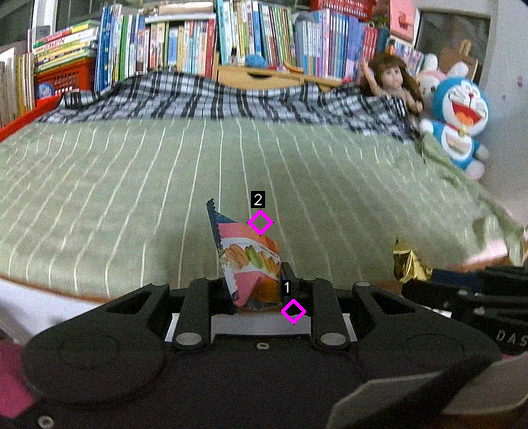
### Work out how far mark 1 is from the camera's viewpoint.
around 9.5 centimeters

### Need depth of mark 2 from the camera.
around 22.8 centimeters

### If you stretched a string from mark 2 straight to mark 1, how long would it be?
around 13.7 centimeters

